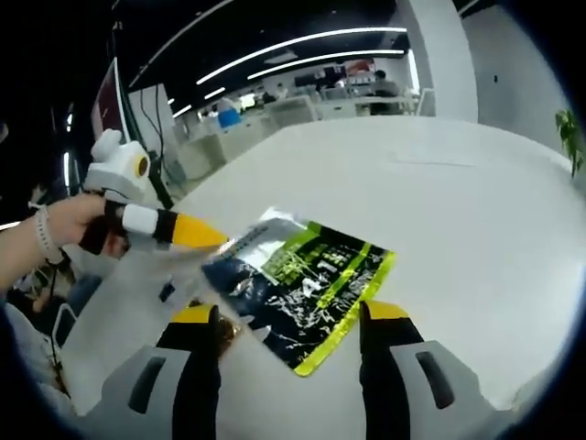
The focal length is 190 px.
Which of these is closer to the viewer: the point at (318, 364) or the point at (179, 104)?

point at (318, 364)

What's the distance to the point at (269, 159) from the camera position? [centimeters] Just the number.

47.6

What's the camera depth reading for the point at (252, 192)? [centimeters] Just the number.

32.4

